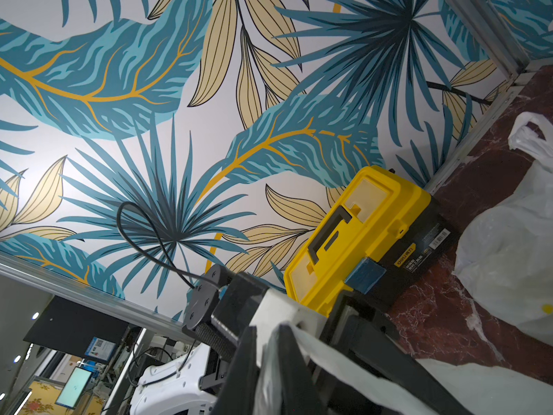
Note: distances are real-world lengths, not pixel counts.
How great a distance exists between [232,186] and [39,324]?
2.209ft

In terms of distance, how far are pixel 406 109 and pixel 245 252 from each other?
1.722ft

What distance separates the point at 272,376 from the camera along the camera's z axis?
7.5 cm

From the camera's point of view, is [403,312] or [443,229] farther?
[403,312]

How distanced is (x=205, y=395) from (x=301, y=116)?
49.8 cm

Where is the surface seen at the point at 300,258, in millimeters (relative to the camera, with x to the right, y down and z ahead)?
(58, 118, 591)

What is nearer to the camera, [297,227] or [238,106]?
[238,106]

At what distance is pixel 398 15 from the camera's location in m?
0.49

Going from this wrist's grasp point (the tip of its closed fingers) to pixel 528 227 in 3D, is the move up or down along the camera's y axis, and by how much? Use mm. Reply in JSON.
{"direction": "up", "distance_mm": 27}

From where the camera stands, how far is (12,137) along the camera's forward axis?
0.45 meters

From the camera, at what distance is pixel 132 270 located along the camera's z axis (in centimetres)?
60.5

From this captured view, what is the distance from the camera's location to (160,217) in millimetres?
562

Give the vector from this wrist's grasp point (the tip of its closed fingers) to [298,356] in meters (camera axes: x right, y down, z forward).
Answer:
(0.011, -0.005, -0.019)

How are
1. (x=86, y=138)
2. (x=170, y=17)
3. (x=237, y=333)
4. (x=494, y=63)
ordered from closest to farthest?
(x=237, y=333) < (x=170, y=17) < (x=86, y=138) < (x=494, y=63)

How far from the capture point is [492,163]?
49.1cm

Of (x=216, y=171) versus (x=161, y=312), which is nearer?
(x=216, y=171)

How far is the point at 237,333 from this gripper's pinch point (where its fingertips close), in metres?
0.09

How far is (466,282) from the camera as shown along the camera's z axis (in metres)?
0.40

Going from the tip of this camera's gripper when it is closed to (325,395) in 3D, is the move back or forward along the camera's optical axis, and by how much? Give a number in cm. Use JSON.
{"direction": "forward", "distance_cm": 4.6}

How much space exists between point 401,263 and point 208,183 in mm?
446

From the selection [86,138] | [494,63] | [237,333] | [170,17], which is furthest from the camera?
[494,63]

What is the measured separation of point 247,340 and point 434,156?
714 mm

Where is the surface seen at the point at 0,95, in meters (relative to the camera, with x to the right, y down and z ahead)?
(-0.527, -0.199, 0.415)

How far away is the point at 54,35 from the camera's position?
1.306 ft

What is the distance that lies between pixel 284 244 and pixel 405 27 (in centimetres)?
53.9

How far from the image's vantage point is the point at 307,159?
572mm

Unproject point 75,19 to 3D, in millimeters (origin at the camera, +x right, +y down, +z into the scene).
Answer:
(-362, -315, 396)
